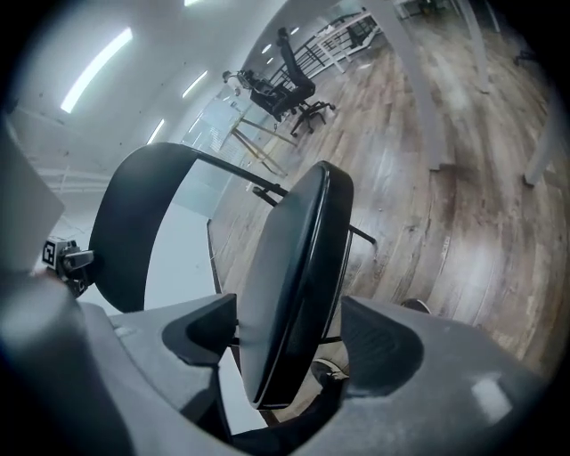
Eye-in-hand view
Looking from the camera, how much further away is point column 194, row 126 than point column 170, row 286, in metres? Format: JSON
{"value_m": 2.27}
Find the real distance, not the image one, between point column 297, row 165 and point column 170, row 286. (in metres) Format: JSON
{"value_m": 1.94}
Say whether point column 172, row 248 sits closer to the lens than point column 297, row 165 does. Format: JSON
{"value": false}
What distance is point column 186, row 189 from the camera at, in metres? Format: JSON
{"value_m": 3.94}
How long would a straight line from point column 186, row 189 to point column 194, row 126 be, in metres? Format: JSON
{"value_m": 2.29}
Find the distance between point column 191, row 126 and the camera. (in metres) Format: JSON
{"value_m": 3.38}
